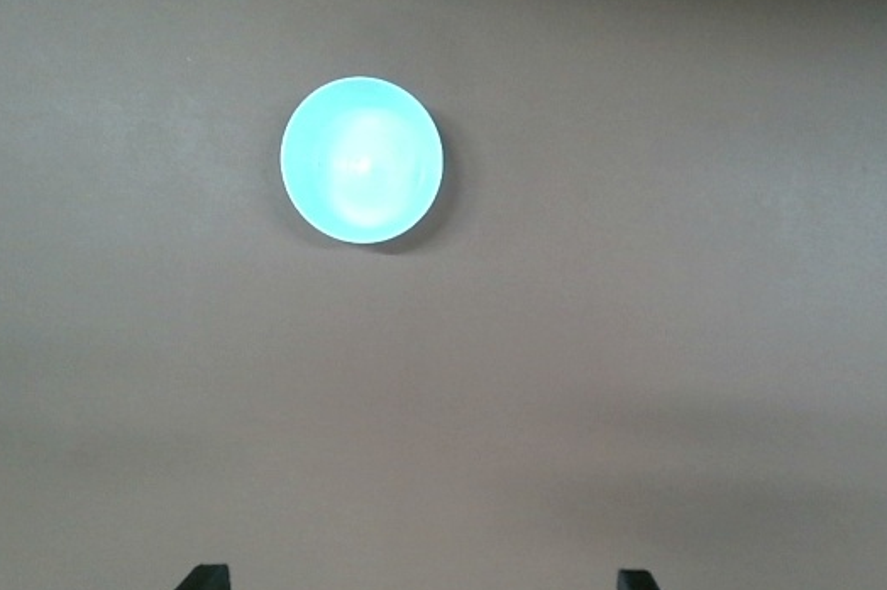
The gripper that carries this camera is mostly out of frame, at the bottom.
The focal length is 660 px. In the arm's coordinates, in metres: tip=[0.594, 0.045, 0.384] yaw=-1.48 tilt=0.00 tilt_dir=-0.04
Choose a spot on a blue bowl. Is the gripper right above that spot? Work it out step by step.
Blue bowl: at (361, 147)
Spot straight below the gripper: (455, 365)
Gap right in the picture ≈ -0.071 m
Gap up in the picture ≈ 0.176 m
Picture right, in the arm's axes = (cos(yaw), sin(yaw)) = (cos(-1.48), sin(-1.48)) = (0.091, -0.996)
Picture up, in the arm's axes = (-sin(yaw), cos(yaw)) = (0.996, 0.091)
Move = gap right * picture right + gap up * picture up = -0.071 * (0.091, -0.996) + 0.176 * (0.996, 0.091) = (0.169, 0.087) m
Target = tip + move = (0.594, 0.045) + (0.169, 0.087) = (0.763, 0.132) m
Length of the move = sqrt(0.169^2 + 0.087^2) = 0.190 m
Lined up (within 0.02 m)? 0.190 >= 0.02, so no
